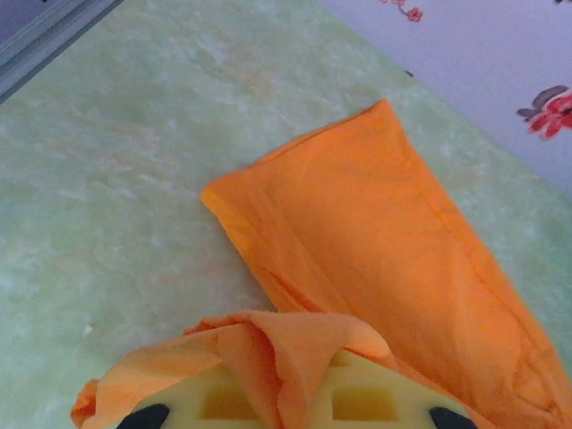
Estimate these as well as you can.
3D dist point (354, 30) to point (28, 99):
444 millimetres
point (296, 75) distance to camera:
537 millimetres
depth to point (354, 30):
609 millimetres
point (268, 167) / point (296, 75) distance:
151 millimetres
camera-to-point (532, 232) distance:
619 millimetres
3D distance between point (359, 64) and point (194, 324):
429 millimetres
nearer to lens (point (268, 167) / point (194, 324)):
point (194, 324)
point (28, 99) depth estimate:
394 millimetres
